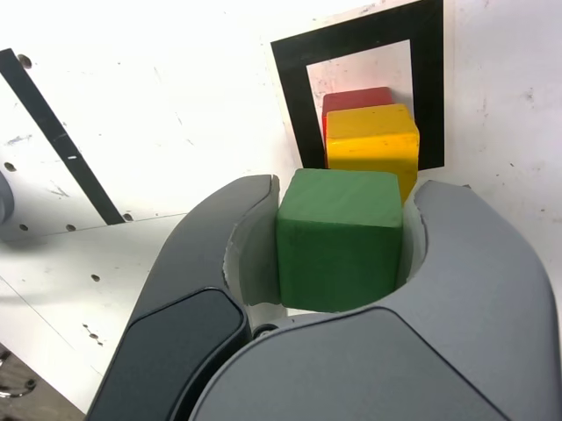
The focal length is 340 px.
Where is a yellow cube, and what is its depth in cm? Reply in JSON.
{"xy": [371, 141], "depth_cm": 14.9}
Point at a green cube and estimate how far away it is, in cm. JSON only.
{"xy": [340, 236], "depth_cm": 10.7}
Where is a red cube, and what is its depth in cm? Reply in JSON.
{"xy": [356, 98], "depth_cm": 20.5}
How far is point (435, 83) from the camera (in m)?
0.209
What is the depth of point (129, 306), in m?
0.383
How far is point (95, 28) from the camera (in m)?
0.214
